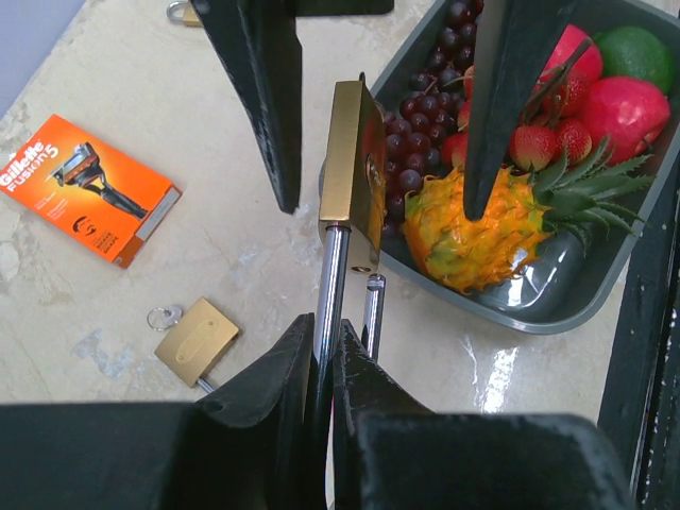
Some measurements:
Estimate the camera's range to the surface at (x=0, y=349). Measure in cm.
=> 39.9 cm
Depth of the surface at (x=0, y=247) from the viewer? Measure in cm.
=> 43.4 cm
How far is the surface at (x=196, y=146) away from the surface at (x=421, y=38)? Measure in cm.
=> 26.2 cm
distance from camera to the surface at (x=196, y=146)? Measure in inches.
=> 17.9 in
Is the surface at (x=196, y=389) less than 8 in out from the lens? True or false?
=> false
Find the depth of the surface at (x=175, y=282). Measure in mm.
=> 407 mm
